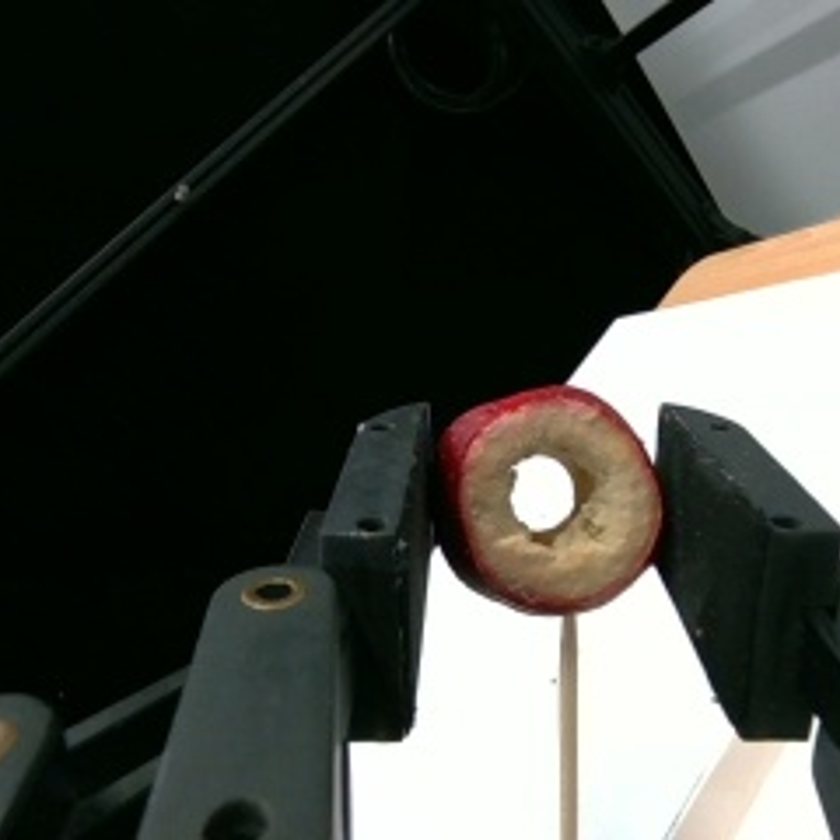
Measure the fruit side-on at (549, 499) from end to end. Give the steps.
Physical span ≈ 2.5 cm
Opposite edges: (549, 386), (549, 614)
Span in the image = 614 - 386 = 228 px
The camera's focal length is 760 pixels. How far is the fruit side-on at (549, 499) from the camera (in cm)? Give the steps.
Depth = focal length · physical span / span in the image = 760 · 2.5 / 228 = 8.3 cm
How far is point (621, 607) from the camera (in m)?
0.364
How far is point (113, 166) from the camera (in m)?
1.146
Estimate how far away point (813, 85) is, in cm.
153.4
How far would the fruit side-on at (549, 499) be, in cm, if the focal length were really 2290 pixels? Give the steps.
Depth = focal length · physical span / span in the image = 2290 · 2.5 / 228 = 25.1 cm
